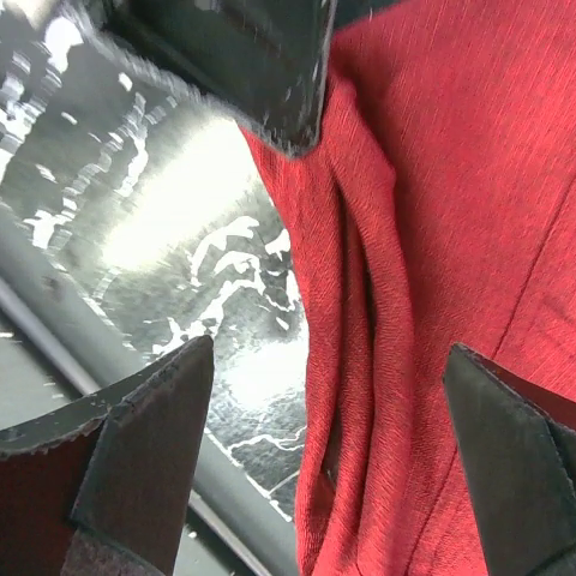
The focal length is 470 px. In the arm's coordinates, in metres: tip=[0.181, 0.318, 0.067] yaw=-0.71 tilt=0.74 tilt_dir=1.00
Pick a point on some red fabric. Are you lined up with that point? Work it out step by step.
Red fabric: at (498, 197)
Where the gripper would land, going straight down: (331, 338)
Gap right in the picture ≈ 0.063 m
Gap up in the picture ≈ 0.051 m
Picture right, in the arm's axes = (cos(yaw), sin(yaw)) = (cos(-0.71), sin(-0.71)) = (0.758, -0.652)
Picture up, in the arm's axes = (-sin(yaw), cos(yaw)) = (0.652, 0.758)
Move = gap right × picture right + gap up × picture up = 0.063 × (0.758, -0.652) + 0.051 × (0.652, 0.758) = (0.081, -0.002) m
Goal = tip + move = (0.181, 0.318) + (0.081, -0.002) = (0.262, 0.316) m
Distance to move = √(0.081² + (-0.002)²) = 0.081 m
Lined up (within 0.02 m)? 0.081 ≥ 0.02, so no
